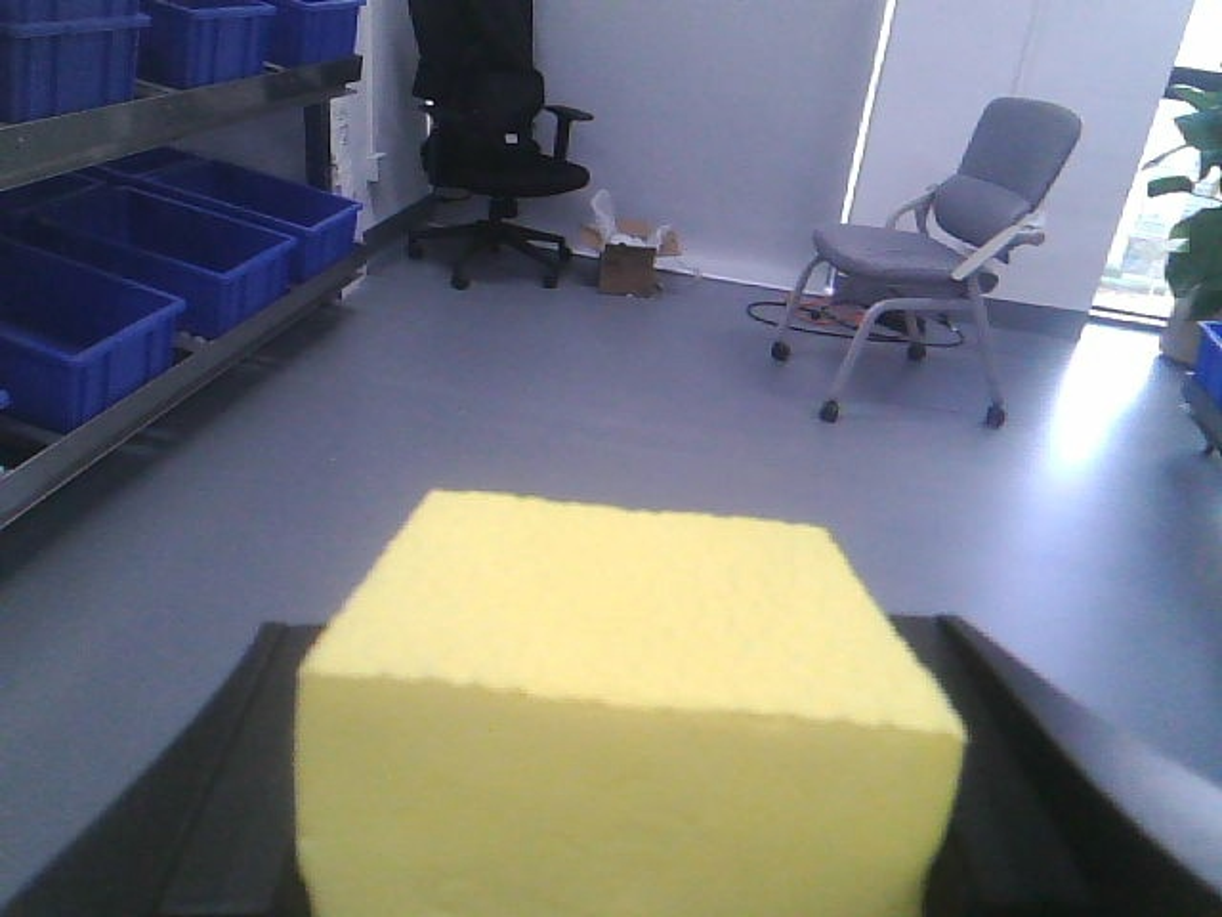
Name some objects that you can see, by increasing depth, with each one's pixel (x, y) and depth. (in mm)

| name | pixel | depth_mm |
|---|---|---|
| blue plastic bin | [46, 67] | 1483 |
| metal shelf rack | [31, 151] | 1500 |
| blue plastic bin | [189, 42] | 1847 |
| blue plastic bin | [77, 339] | 1945 |
| blue plastic bin | [226, 270] | 2355 |
| blue plastic bin | [321, 222] | 2475 |
| gray office chair | [944, 249] | 2647 |
| green potted plant | [1194, 258] | 2996 |
| black office chair | [480, 88] | 3135 |
| cardboard box | [631, 270] | 3309 |

